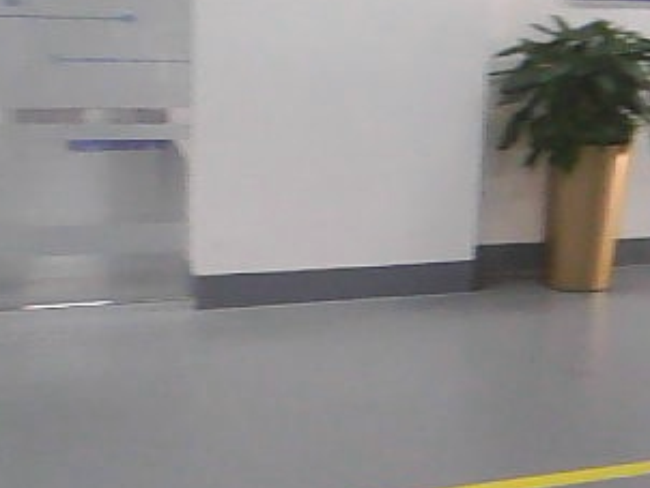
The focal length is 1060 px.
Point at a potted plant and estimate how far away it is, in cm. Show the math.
Location: (584, 87)
Edge pixels: (577, 290), (590, 21)
Apparent size = √((590 - 577)² + (290 - 21)²) = 269 px
True size ≈ 91.0 cm
Distance from the camera = focal length · true size / apparent size = 1060 · 91.0 / 269 = 358.6 cm
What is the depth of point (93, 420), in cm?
244.7
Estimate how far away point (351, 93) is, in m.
3.320
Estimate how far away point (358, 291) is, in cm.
348.3
